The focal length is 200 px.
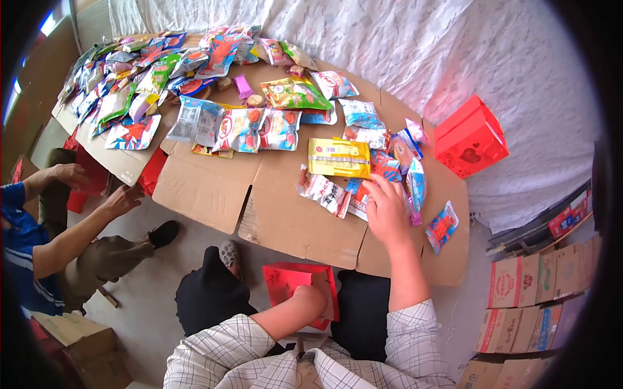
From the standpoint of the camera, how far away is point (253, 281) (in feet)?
2.612

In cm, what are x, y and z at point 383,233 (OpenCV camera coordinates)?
(15.1, 8.7, 34.6)

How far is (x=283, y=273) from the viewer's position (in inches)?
21.74

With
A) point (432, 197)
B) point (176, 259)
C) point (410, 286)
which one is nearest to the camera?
point (410, 286)

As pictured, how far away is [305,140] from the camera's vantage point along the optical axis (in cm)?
48.8

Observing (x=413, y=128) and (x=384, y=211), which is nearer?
(x=384, y=211)

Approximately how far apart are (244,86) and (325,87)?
0.771 ft

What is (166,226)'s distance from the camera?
2.440 feet

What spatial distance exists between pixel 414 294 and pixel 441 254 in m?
0.261

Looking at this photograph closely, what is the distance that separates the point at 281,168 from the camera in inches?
17.46

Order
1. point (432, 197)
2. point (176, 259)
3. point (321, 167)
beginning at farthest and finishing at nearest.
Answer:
1. point (176, 259)
2. point (432, 197)
3. point (321, 167)

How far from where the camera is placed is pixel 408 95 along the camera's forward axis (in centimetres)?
63.7

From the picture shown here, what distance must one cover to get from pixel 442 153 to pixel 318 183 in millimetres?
518

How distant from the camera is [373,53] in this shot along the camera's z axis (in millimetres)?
534

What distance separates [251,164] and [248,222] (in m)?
0.127

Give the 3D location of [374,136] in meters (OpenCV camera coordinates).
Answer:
(0.188, -0.132, 0.492)

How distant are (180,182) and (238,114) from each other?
0.203 metres

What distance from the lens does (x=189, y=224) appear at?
2.597ft

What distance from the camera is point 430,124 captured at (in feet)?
2.318

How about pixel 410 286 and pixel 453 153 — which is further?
pixel 453 153

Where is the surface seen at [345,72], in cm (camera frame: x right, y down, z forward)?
(15.3, -41.2, 62.7)

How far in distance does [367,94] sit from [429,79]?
0.253 metres

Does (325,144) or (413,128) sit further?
(413,128)
